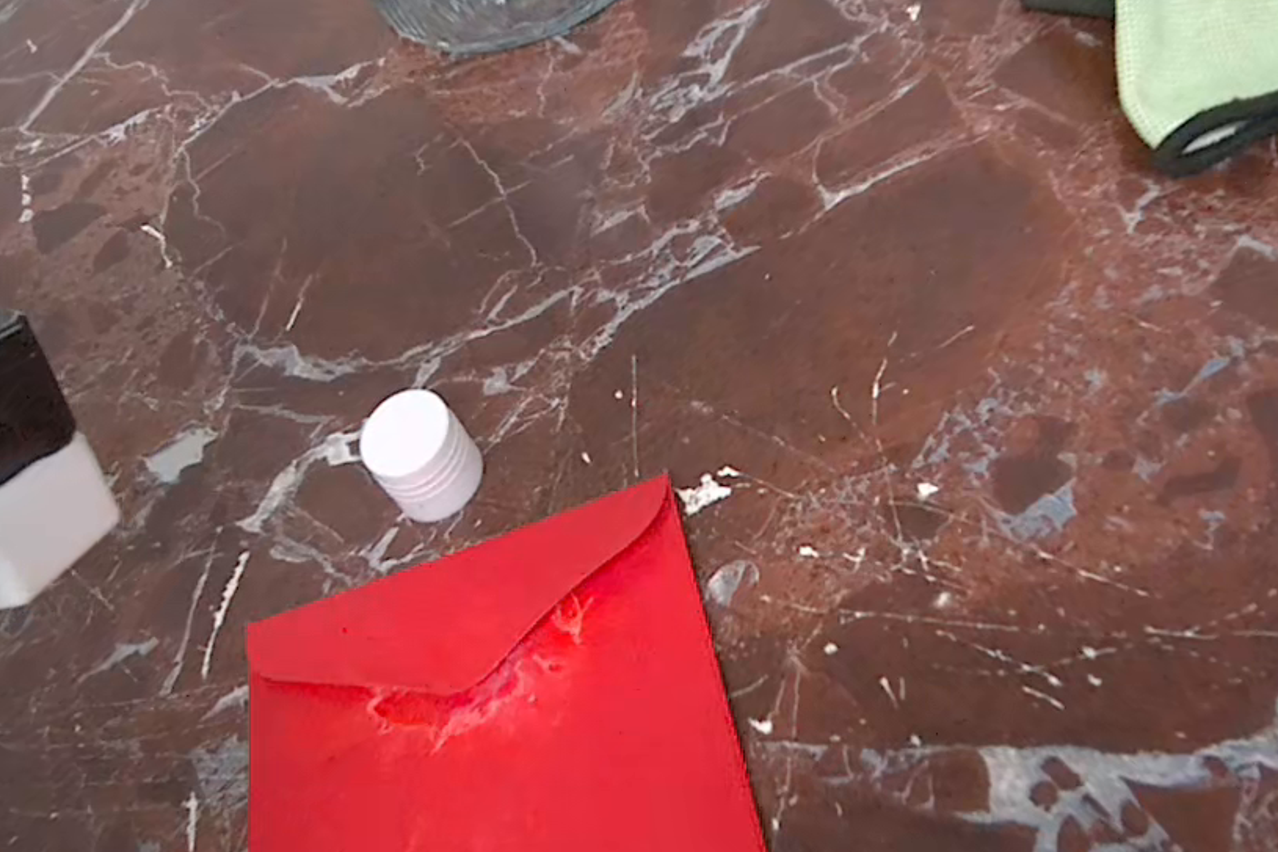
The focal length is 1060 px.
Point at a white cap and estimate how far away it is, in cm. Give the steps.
Location: (422, 460)
Edge pixels: (380, 406), (463, 506)
Size in the image = sqrt((463 - 380)^2 + (506 - 406)^2) = 130 px
Actual size ≈ 3.1 cm
Distance from the camera = focal length * actual size / size in the image = 1060 * 3.1 / 130 = 25.3 cm
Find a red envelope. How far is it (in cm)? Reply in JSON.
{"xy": [496, 747], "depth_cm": 22.8}
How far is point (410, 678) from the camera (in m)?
0.240
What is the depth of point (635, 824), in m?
0.214
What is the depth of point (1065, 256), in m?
0.266
